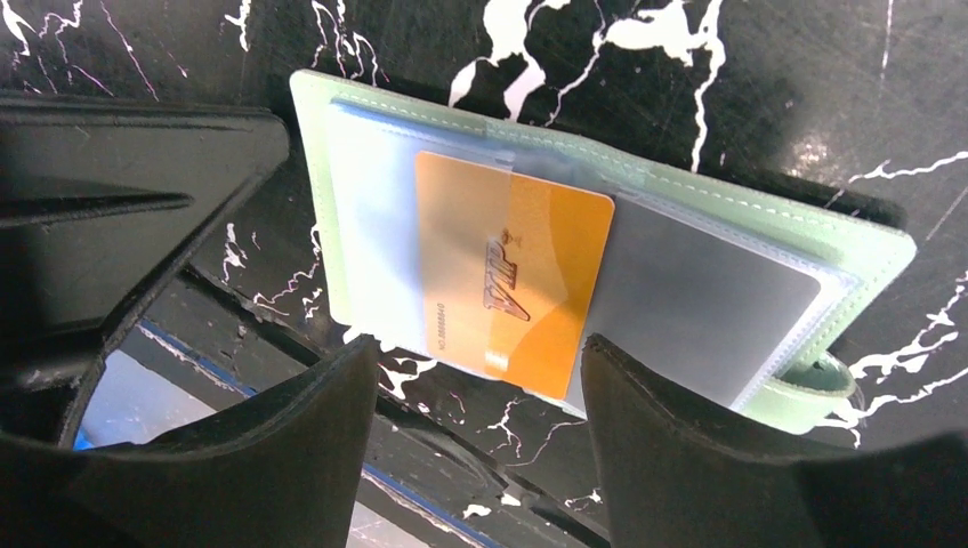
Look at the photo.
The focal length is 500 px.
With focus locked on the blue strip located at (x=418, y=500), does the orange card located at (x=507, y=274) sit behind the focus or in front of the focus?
in front of the focus
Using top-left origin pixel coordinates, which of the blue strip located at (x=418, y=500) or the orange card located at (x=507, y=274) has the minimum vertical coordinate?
the orange card
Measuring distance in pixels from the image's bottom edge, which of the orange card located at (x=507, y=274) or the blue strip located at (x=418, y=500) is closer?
the blue strip
